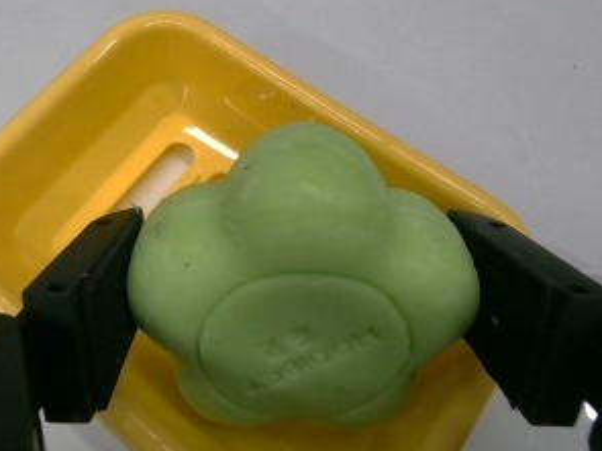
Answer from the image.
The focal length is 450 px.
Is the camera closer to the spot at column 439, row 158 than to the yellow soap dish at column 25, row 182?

no

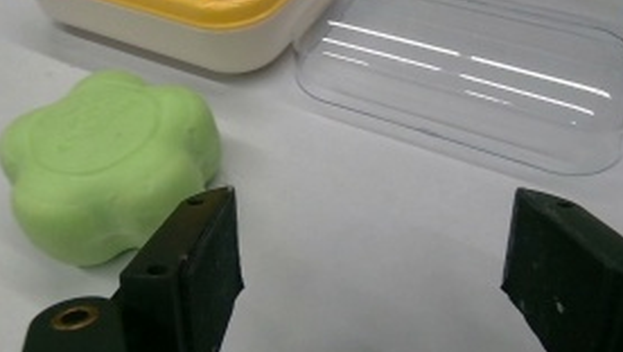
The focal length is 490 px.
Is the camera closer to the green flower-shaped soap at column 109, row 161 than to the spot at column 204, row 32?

yes

